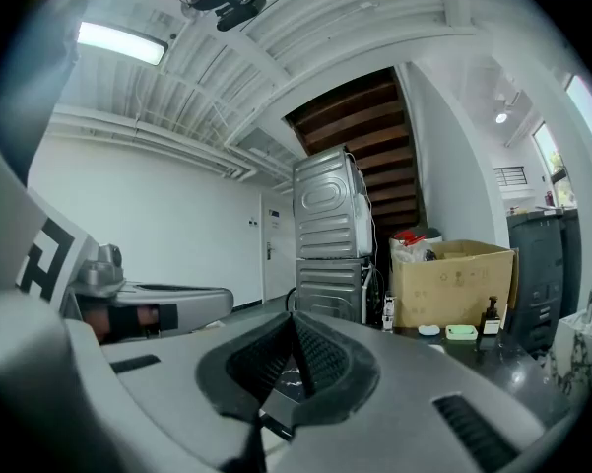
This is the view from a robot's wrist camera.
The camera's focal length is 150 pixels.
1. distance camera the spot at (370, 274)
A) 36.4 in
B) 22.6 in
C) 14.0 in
A) 36.4 in
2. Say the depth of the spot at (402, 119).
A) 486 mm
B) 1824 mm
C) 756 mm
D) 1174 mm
D) 1174 mm
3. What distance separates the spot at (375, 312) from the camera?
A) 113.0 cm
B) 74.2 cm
A) 113.0 cm
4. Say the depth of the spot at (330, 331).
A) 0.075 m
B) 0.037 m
A) 0.075 m
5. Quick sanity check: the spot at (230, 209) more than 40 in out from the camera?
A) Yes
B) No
A) Yes
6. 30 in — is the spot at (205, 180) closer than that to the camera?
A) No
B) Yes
A) No
